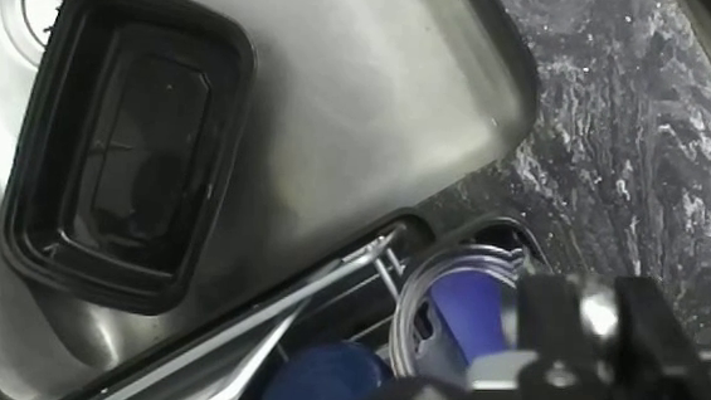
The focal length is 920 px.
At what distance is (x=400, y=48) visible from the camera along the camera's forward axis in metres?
0.690

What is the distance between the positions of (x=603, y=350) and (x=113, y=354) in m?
0.603

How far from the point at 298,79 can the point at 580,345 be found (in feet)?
1.939

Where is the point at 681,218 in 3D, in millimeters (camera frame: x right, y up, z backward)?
(190, -11, -524)

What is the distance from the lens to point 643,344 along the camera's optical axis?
0.471ft

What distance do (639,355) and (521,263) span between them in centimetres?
25.2

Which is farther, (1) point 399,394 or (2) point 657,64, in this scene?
(2) point 657,64

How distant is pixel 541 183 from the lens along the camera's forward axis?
1.762 feet

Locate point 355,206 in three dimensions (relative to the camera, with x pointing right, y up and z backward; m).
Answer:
(0.001, -0.006, -0.706)

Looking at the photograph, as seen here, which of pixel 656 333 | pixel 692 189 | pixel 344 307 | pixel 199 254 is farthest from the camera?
pixel 199 254

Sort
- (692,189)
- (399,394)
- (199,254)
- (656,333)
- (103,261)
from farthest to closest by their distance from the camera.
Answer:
(103,261) > (199,254) > (692,189) > (656,333) > (399,394)

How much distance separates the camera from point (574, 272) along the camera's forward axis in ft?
1.759

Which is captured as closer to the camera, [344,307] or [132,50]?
[344,307]

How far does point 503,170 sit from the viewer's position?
1.774 ft

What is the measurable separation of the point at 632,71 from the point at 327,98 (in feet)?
0.842

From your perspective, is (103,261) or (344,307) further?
(103,261)

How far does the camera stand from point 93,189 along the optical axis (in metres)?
0.740

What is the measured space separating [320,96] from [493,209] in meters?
0.215

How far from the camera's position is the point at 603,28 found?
0.527 m

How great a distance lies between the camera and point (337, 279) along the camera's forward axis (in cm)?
41.3

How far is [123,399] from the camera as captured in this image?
41.4cm

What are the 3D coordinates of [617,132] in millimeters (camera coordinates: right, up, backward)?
(152, 39, -528)

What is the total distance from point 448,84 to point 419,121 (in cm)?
3.5
